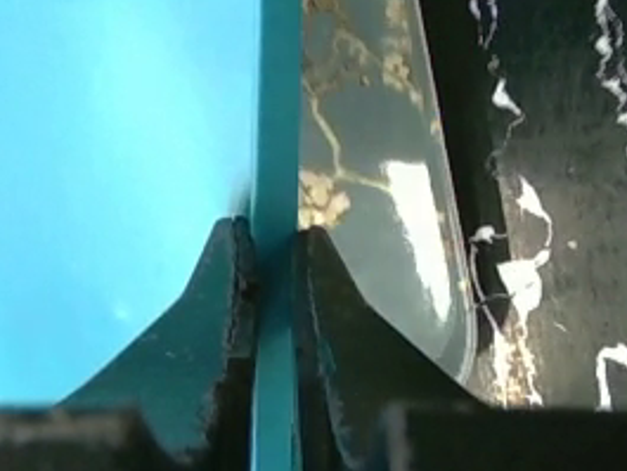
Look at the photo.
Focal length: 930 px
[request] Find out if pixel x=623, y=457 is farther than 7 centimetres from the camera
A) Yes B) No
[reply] B
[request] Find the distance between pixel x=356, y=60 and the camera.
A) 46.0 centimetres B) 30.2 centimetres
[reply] B
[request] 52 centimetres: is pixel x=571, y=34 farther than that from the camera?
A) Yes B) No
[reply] B
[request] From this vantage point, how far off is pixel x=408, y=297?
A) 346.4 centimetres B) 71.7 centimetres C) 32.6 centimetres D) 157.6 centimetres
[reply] C
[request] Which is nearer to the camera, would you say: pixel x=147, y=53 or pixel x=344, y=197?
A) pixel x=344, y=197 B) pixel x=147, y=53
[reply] B
